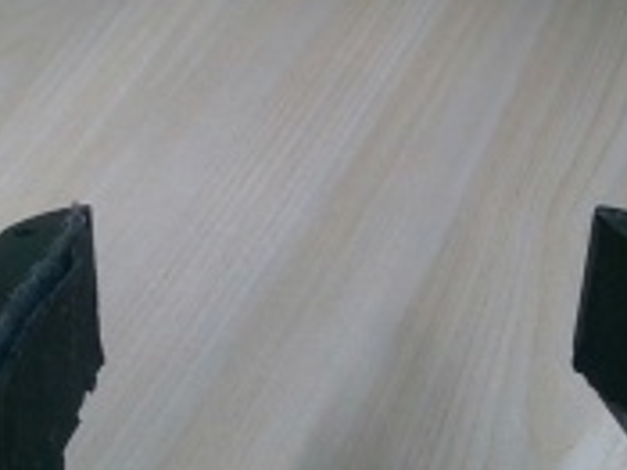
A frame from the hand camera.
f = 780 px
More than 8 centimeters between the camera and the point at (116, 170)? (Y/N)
Y
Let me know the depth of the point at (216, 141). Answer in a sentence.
From the look of it, the point at (216, 141) is 19.8 centimeters from the camera.
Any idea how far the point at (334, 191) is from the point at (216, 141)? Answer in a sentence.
As the crow flies, the point at (334, 191) to the point at (216, 141) is 3.3 centimeters.
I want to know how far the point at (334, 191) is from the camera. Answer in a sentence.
The point at (334, 191) is at a depth of 19.1 centimeters.
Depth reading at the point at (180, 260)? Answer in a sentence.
The point at (180, 260) sits 17.8 centimeters from the camera.
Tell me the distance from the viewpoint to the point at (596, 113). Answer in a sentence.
From the viewpoint of this photo, the point at (596, 113) is 20.9 centimeters away.
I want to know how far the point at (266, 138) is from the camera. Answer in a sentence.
The distance from the camera to the point at (266, 138) is 20.0 centimeters.
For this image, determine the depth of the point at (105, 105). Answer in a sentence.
The point at (105, 105) appears at a camera distance of 20.3 centimeters.
